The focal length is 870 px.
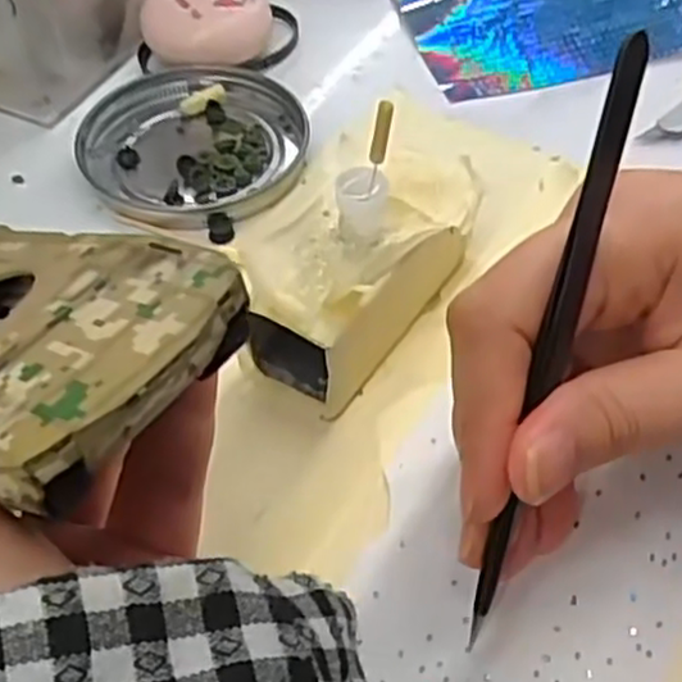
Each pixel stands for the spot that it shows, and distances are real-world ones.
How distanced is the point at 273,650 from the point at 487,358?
0.269 ft

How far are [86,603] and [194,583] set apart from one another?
0.014 meters

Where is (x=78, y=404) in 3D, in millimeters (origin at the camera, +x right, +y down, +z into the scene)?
(-36, 9, 120)

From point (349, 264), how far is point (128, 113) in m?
0.144

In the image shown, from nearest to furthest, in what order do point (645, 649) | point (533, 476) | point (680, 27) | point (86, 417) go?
point (86, 417) < point (533, 476) < point (645, 649) < point (680, 27)

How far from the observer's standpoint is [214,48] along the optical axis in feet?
1.152

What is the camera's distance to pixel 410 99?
1.131ft

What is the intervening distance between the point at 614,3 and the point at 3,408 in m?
0.331

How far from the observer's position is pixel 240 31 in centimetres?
35.5

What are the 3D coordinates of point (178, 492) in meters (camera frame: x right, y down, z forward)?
(-0.032, 0.030, 0.171)

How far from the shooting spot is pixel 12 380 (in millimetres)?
129

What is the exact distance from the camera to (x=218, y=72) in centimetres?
34.8

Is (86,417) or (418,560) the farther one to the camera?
(418,560)

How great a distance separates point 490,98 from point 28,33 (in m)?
0.169

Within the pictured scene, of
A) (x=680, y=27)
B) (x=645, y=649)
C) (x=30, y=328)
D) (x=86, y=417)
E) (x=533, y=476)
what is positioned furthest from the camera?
(x=680, y=27)

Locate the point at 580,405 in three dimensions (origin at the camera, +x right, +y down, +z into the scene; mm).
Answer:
(49, 13, 175)

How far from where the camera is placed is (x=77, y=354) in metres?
0.130

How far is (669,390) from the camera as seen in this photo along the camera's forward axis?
0.586 ft

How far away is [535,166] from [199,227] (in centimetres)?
12.0

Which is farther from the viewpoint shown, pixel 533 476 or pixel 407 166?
pixel 407 166

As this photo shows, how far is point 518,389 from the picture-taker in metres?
0.175

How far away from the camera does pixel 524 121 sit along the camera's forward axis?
34.1 cm
